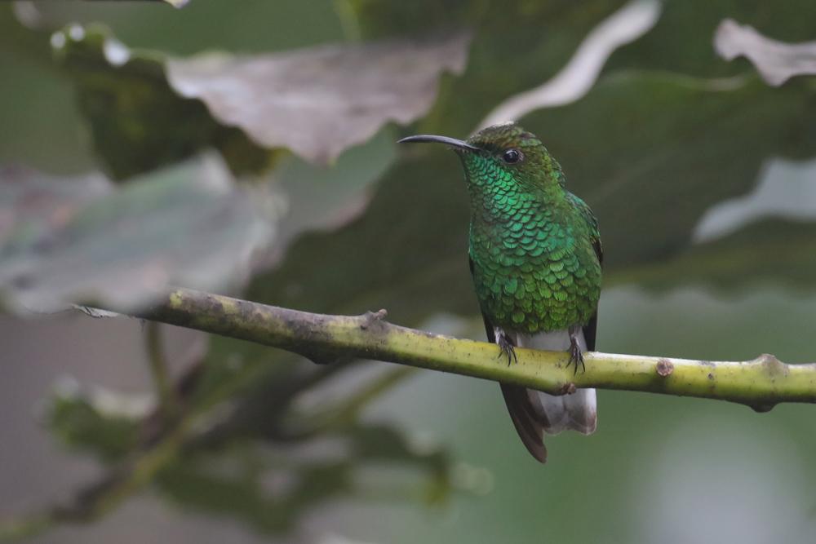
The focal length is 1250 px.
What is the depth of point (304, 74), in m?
0.286
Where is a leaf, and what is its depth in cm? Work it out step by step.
Position in the image: (321, 90)
Endpoints: (182, 95), (463, 68)
Size in pixels = √((463 − 182)² + (95 − 68)²) = 282 px
True size ≈ 6.2 cm
Distance from the camera = focal length × true size / size in pixels = 1250 × 6.2 / 282 = 27.5 cm
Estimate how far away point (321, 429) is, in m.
0.320
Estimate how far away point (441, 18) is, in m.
0.306
